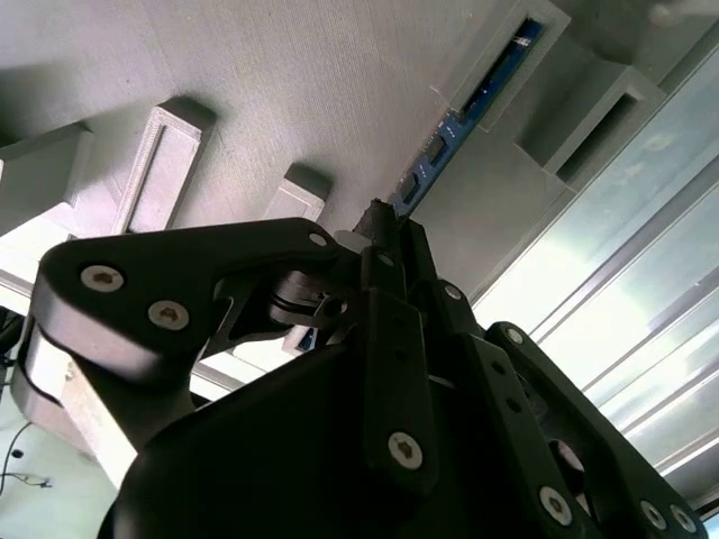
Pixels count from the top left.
the surface at x=28, y=453 distance from viewpoint: 145 centimetres
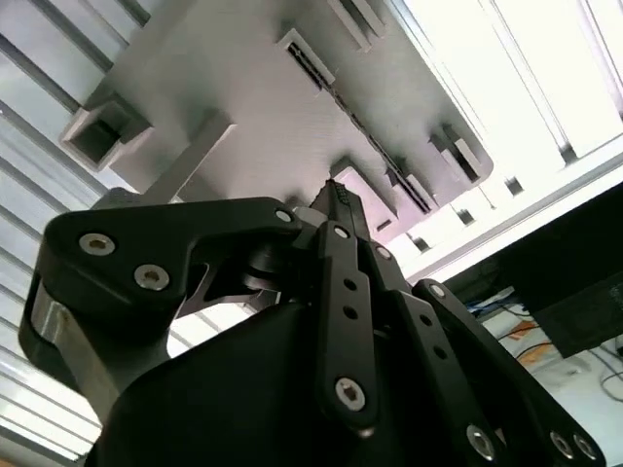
the surface at x=445, y=67 distance from viewpoint: 24 centimetres
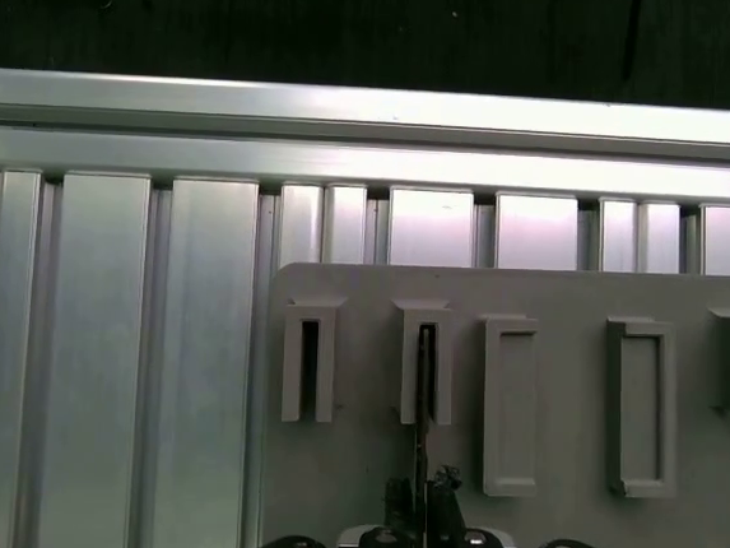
the surface at x=686, y=88 distance from viewpoint: 102 centimetres
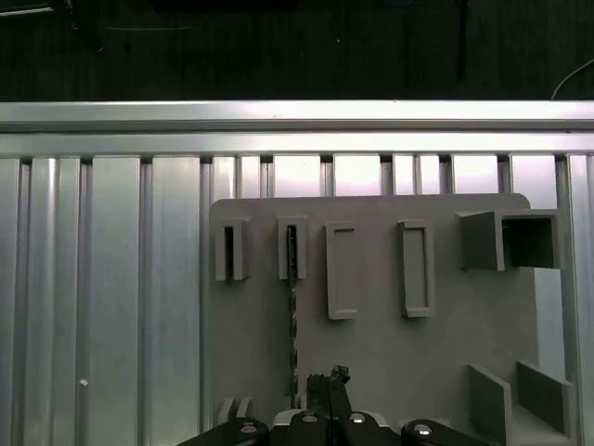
the surface at x=77, y=190 distance from viewpoint: 24 centimetres
